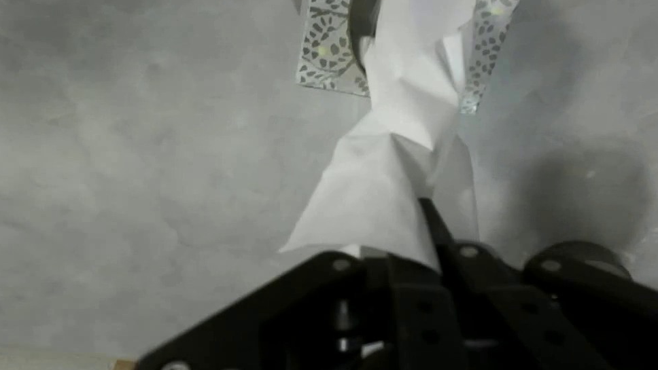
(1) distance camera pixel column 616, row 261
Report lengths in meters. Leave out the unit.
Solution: 0.528
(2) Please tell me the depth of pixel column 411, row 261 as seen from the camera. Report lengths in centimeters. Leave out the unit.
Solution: 12.3
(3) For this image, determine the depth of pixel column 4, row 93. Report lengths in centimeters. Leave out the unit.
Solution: 45.6
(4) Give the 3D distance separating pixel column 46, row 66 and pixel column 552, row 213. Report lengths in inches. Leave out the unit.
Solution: 19.9
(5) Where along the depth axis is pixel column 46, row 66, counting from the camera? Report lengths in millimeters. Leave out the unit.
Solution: 441
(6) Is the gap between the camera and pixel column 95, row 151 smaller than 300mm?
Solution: No.
